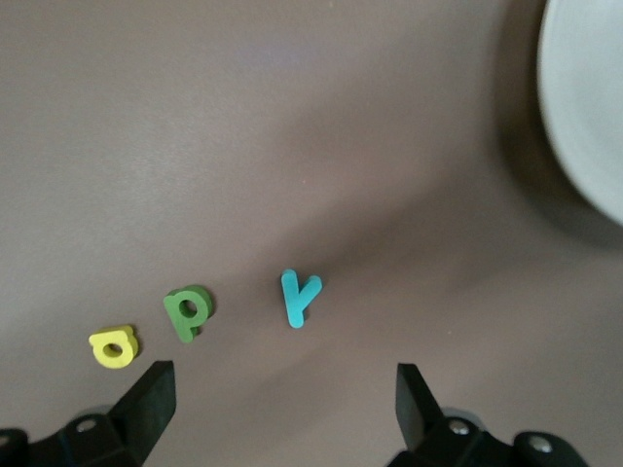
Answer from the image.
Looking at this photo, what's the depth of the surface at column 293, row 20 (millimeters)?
Depth: 187 millimeters.
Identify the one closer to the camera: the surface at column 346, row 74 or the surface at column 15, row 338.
That would be the surface at column 346, row 74.
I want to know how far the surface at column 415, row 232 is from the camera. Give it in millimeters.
216 millimeters.
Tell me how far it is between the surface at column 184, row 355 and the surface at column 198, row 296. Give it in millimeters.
I'd say 47 millimeters.
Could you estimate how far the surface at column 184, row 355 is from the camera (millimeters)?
Approximately 238 millimeters.
